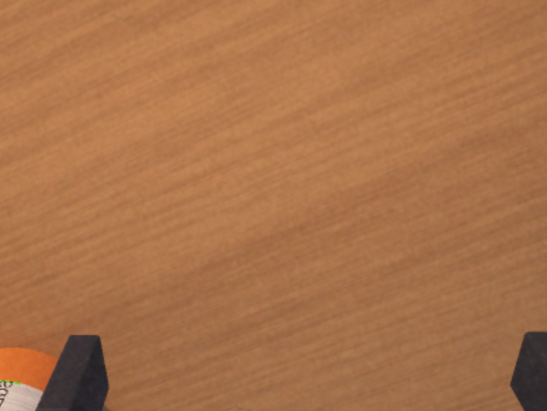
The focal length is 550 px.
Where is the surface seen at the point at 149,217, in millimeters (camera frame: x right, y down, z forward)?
(-35, 4, 155)

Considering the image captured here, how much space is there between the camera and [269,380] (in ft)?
0.60

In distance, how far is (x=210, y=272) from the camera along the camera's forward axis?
0.16m

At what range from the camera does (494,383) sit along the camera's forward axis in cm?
18.7

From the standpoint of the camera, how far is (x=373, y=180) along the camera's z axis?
0.15m

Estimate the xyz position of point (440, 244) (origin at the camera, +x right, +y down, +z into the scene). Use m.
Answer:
(0.049, 0.012, 0.163)

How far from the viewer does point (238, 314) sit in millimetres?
170

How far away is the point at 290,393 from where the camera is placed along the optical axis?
0.18m

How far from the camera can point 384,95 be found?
0.14 meters

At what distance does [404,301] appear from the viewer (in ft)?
0.56

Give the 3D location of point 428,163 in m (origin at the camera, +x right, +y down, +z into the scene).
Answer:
(0.042, -0.011, 0.153)

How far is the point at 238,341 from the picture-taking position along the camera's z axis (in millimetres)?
175
